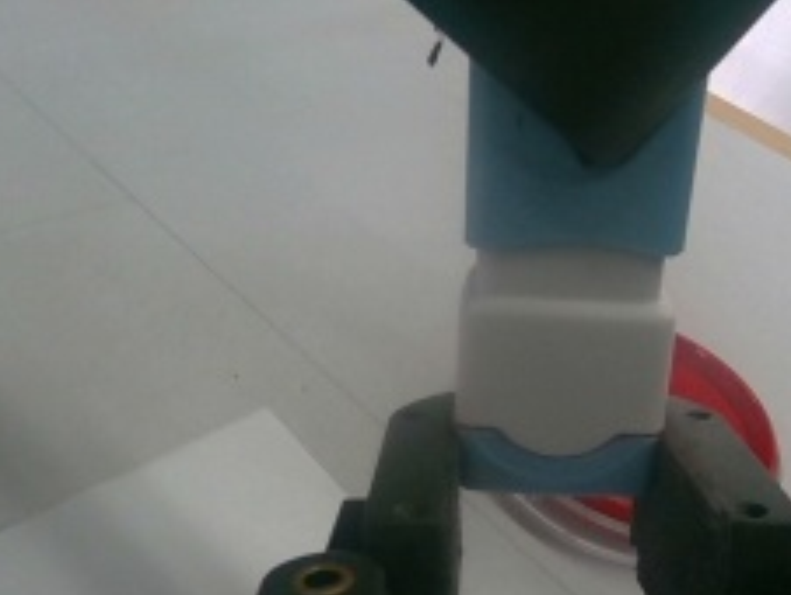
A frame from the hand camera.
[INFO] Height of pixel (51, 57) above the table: 0.0 cm
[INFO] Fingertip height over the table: 5.8 cm
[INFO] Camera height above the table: 13.8 cm
